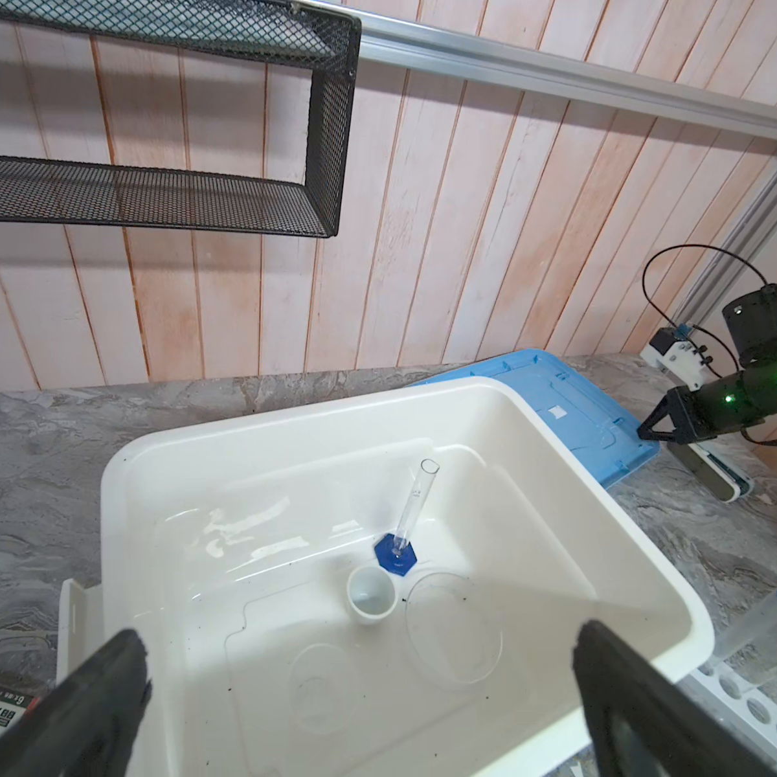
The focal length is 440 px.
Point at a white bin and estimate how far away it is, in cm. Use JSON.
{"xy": [288, 418], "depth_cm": 32.1}
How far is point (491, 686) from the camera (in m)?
0.377
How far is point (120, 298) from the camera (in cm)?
48.8
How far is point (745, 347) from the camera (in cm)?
49.9
